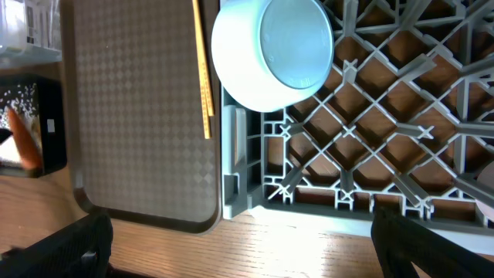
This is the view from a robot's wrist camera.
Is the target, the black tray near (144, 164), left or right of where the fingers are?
left
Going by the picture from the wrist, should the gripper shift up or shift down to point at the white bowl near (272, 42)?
up
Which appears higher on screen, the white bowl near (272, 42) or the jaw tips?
the white bowl near (272, 42)
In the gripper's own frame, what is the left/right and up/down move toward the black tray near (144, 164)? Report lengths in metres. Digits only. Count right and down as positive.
(-0.161, 0.133)
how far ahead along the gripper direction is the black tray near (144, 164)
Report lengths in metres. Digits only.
0.271
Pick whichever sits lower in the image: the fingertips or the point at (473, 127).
the fingertips
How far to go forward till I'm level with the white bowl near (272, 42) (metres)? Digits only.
0.135
